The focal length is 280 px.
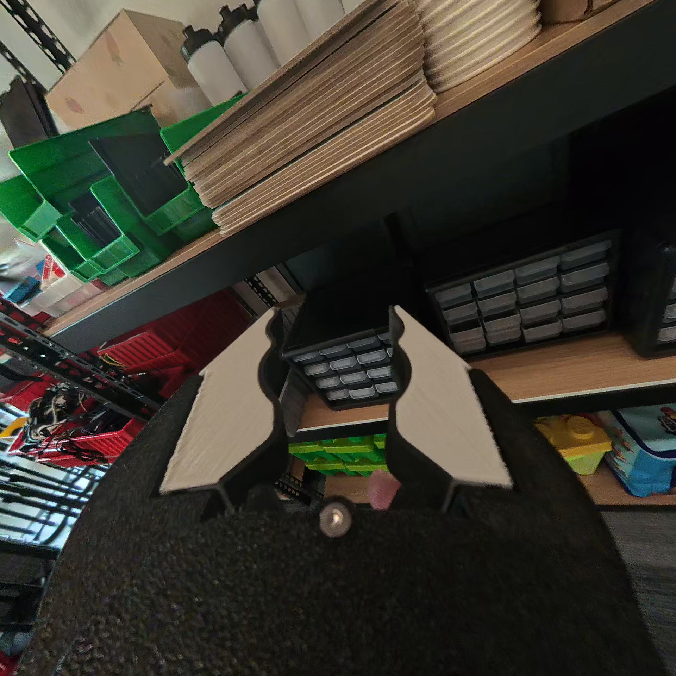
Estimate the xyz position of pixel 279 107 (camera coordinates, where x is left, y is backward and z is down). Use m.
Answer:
(0.046, -0.223, -0.181)

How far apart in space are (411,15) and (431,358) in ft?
0.79

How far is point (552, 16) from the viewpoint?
0.21 m

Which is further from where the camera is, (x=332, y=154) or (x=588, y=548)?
(x=332, y=154)

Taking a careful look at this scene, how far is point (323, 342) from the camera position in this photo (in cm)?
51.9

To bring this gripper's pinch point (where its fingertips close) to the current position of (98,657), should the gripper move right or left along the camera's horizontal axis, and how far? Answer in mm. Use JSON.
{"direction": "left", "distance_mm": 31}

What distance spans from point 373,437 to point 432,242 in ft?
2.00

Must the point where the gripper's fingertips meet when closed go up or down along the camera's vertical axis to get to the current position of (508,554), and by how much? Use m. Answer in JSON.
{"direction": "down", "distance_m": 0.050}

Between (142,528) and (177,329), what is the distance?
3.448 ft

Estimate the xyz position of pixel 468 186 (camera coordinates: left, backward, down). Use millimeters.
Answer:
(-214, -465, -249)

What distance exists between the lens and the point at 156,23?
0.58 m

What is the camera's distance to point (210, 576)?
0.04 m

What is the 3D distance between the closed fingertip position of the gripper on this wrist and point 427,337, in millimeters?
56

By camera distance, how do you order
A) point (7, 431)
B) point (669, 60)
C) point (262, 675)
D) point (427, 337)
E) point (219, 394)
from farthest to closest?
point (7, 431)
point (669, 60)
point (427, 337)
point (219, 394)
point (262, 675)

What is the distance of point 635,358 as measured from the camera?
0.45 metres

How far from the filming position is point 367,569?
0.04 m

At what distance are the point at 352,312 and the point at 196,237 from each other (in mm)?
283

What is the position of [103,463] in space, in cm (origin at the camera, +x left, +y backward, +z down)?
(74.1, -89.6, 39.6)

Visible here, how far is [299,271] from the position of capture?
25.18 inches

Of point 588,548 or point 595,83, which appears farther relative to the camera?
point 595,83

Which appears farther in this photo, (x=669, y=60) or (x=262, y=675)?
(x=669, y=60)

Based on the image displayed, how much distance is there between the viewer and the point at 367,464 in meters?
1.02

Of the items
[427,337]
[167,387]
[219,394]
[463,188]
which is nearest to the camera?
[219,394]

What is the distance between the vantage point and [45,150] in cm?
36.9

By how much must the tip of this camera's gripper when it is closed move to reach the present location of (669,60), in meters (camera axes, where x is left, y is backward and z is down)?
(-0.224, -0.038, -0.173)

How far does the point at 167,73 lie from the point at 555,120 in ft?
2.30

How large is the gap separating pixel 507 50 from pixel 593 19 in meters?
0.05
